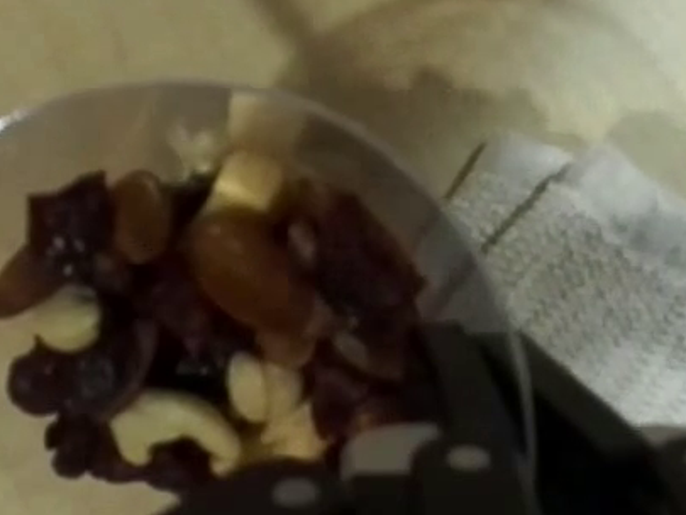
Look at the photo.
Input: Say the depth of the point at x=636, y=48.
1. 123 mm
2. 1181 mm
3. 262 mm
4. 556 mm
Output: 3
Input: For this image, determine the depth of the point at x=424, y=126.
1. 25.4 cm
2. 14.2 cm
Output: 1
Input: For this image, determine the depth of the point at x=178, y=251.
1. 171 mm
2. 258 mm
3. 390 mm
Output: 1
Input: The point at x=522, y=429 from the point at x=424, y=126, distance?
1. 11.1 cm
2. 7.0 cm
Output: 1
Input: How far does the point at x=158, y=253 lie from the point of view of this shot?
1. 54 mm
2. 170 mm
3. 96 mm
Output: 2
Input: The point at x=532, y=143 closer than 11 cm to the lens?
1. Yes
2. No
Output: 2
